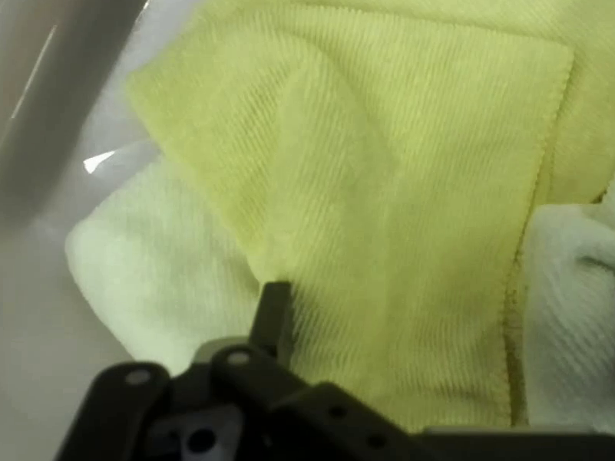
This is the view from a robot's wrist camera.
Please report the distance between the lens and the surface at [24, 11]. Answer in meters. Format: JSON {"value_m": 0.188}
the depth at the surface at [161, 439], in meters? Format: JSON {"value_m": 0.104}
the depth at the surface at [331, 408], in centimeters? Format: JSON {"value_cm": 9.2}
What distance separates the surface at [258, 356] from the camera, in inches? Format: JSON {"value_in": 4.6}
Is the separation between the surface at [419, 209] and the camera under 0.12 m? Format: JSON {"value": false}
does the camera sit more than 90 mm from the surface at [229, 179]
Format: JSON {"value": true}
